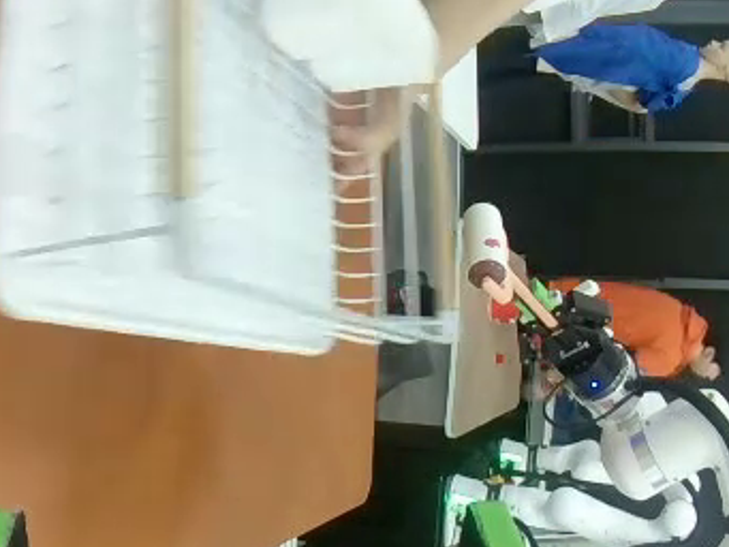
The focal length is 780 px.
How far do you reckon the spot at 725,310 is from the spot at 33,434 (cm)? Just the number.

383.6

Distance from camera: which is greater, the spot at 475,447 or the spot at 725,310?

spot at 725,310

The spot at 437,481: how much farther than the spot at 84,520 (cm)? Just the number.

167.1

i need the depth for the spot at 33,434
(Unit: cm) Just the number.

52.6

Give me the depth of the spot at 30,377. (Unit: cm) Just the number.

52.6

